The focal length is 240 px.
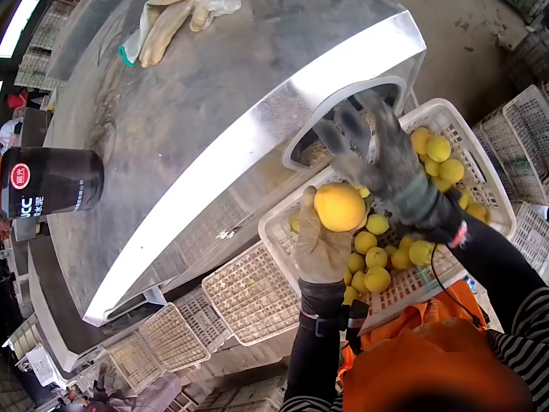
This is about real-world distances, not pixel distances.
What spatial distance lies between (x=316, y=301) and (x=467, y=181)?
522 mm

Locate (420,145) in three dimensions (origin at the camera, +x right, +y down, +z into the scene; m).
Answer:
(0.371, -0.166, 0.534)

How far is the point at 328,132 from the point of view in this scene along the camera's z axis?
0.415 m

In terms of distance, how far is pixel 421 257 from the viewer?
529mm

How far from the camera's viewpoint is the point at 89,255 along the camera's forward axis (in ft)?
1.167

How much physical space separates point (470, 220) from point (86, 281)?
672 mm

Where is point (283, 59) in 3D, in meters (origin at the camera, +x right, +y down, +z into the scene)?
(0.005, -0.144, 0.207)

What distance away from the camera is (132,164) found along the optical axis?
28.8 centimetres

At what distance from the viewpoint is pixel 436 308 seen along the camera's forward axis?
40.4 centimetres

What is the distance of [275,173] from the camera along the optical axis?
71.3 centimetres

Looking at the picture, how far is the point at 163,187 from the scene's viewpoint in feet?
0.876

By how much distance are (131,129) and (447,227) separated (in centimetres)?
43.6

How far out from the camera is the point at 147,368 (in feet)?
3.365

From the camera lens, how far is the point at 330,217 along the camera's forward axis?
327mm

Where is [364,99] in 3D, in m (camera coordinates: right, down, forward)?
(0.158, -0.198, 0.393)
